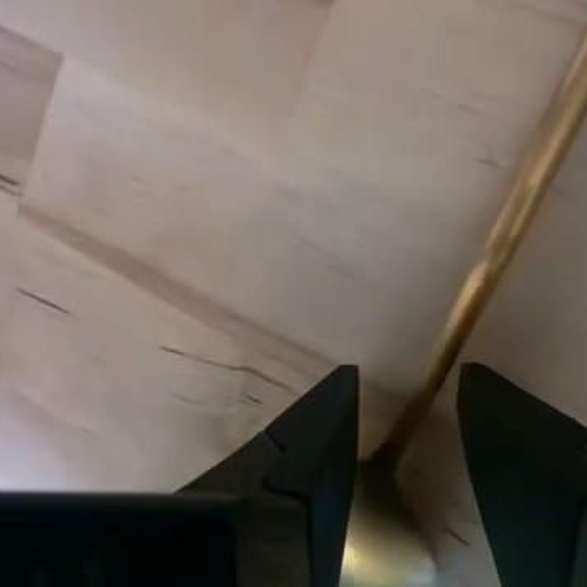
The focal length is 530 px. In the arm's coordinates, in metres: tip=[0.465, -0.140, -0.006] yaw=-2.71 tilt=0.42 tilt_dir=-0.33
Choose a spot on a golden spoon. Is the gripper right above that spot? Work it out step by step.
Golden spoon: at (392, 441)
Spot straight below the gripper: (419, 389)
Offset right in the image ≈ -0.004 m
Offset up in the image ≈ -0.009 m
Image right, in the arm's axes = (cos(yaw), sin(yaw)) = (cos(-2.71), sin(-2.71)) = (-0.908, -0.418)
Image up, in the arm's axes = (-sin(yaw), cos(yaw)) = (0.418, -0.908)
Move = offset right * image right + offset up * image up = -0.004 * (-0.908, -0.418) + (-0.009) * (0.418, -0.908) = (0.000, 0.010) m
Target = tip + move = (0.465, -0.140) + (0.000, 0.010) = (0.465, -0.130) m
Length of the move = sqrt(0.000^2 + 0.010^2) = 0.010 m
Lined up (within 0.02 m)? 0.010 < 0.02, so yes
